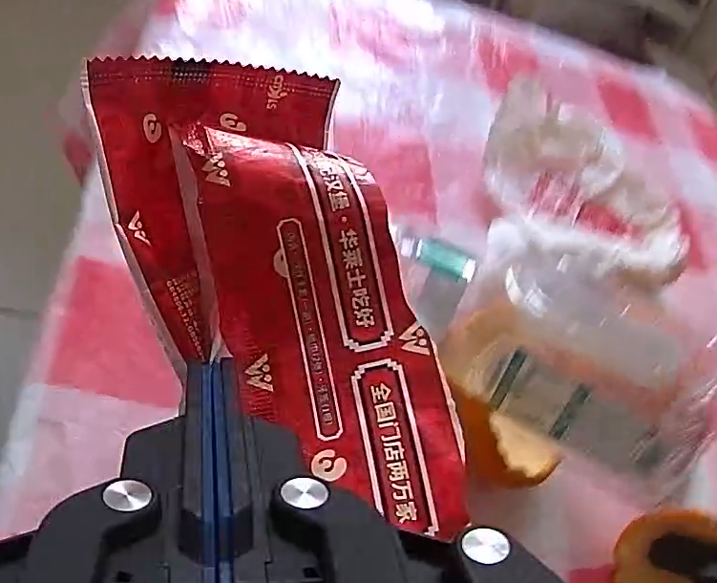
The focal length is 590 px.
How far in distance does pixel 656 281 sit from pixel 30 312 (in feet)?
2.11

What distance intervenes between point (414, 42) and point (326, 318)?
30.2cm

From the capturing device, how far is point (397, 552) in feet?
0.24

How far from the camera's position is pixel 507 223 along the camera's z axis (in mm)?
302

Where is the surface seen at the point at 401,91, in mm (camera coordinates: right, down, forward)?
(29, -117, 338)

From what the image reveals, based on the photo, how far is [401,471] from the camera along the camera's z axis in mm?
119

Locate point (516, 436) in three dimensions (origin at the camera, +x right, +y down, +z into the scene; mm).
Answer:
(59, 52, 206)

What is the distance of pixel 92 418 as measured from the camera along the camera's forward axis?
0.628 ft

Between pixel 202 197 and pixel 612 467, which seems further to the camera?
pixel 612 467

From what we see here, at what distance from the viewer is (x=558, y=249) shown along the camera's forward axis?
0.913ft

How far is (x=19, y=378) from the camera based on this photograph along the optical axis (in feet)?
1.90

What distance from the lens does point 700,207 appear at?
392 mm

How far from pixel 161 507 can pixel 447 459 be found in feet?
0.21

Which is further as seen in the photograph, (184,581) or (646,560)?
(646,560)

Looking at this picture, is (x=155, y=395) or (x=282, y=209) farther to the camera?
(x=155, y=395)

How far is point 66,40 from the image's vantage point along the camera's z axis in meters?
0.85

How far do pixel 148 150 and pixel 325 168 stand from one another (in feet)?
0.13
